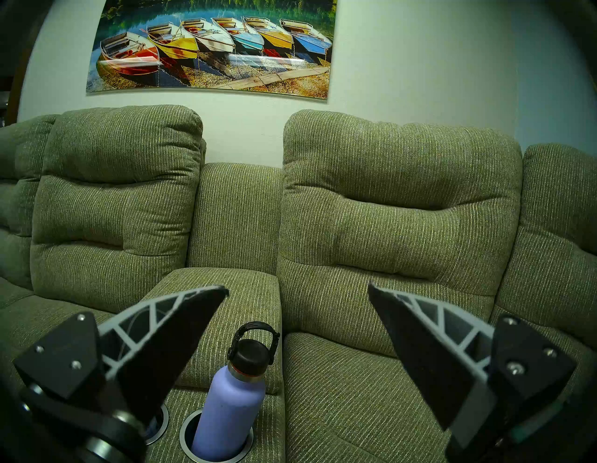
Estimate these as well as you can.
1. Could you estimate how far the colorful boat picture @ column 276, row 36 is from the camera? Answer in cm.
89
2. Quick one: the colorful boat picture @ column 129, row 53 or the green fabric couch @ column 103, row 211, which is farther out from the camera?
colorful boat picture
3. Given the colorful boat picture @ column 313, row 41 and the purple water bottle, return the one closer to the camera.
purple water bottle
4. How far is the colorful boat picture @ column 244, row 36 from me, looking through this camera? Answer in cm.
89
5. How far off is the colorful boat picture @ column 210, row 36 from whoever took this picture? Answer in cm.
88
